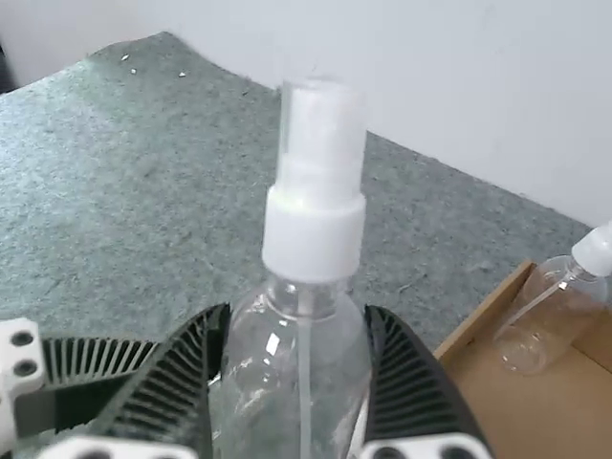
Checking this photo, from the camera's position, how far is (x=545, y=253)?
0.39 m

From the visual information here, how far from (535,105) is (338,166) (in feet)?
1.26

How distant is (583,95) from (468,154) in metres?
0.12

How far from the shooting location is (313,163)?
9.5cm

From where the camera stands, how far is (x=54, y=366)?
0.14 meters

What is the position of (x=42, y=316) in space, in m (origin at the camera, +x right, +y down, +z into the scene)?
(-0.201, 0.063, 0.320)

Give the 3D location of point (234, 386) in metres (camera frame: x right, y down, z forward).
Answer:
(-0.021, 0.042, 0.115)

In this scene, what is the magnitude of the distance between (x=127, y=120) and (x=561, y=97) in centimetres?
43.8

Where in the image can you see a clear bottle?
(308, 324)

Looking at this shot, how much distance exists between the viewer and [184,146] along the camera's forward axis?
0.45 metres

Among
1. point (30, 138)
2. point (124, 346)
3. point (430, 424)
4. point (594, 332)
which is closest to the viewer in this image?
point (430, 424)

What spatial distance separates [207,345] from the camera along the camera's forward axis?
0.11 metres

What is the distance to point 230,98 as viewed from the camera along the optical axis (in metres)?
0.52

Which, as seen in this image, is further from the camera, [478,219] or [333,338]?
[478,219]

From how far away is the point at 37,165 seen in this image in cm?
42.7

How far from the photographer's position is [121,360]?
153 millimetres

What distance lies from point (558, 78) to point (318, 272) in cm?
38.0

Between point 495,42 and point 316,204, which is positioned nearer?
point 316,204
